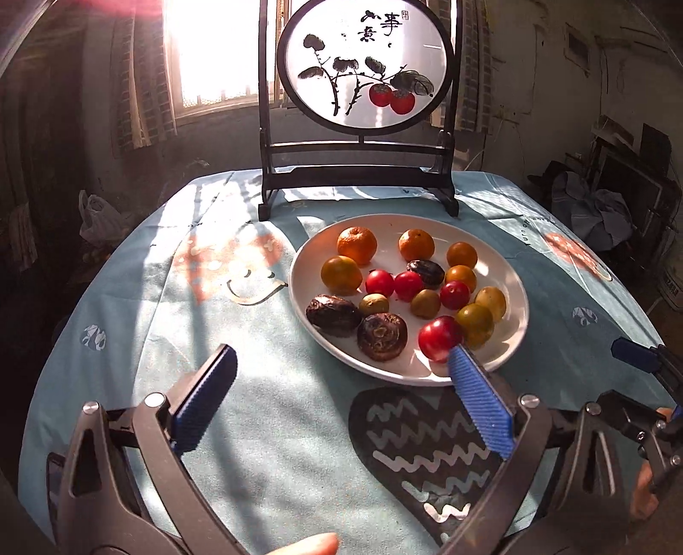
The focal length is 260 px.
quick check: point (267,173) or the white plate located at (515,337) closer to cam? The nearer one is the white plate located at (515,337).
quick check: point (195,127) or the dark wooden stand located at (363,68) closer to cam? The nearer one is the dark wooden stand located at (363,68).
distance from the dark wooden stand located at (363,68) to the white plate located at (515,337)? Roughly 45.1 cm in a straight line.
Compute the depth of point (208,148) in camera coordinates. The depth is 93.7 cm.
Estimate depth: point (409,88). About 36.1 cm.
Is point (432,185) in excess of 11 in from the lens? yes
